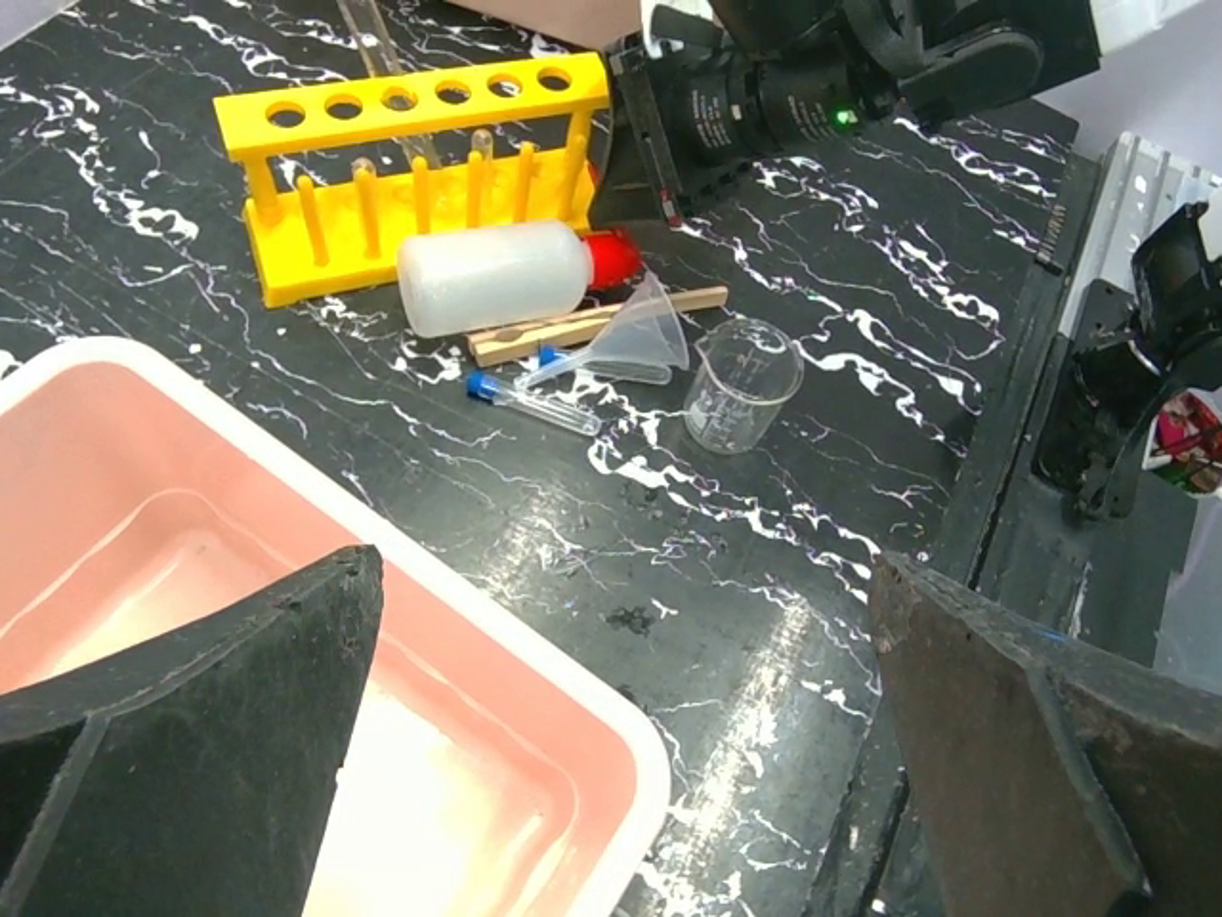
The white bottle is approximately 56 millimetres in width.
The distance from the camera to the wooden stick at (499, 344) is 503 millimetres.
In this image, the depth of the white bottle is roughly 484 millimetres.
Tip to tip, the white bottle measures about 151 millimetres.
